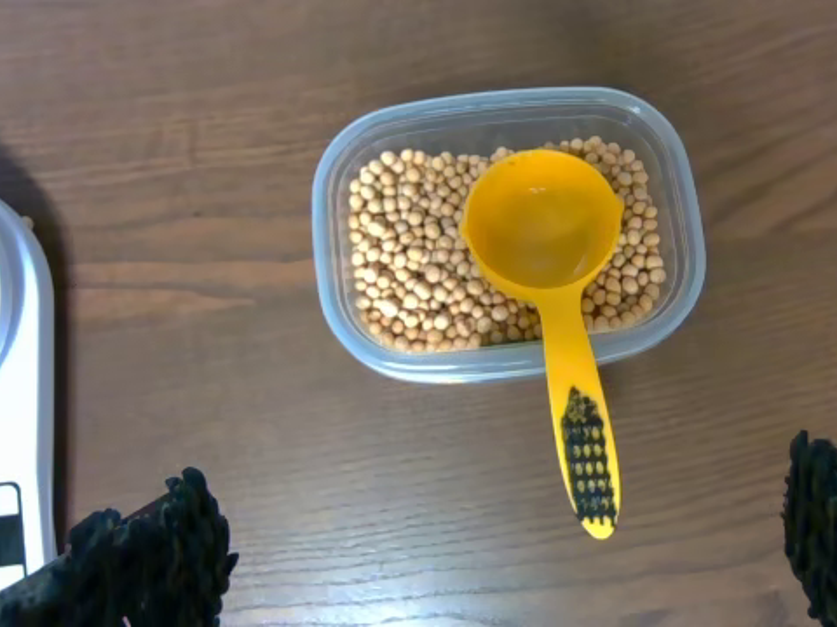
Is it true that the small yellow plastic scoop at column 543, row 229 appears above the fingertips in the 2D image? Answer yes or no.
yes
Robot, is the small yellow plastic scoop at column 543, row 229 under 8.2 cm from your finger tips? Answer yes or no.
no
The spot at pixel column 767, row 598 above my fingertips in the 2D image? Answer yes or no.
no
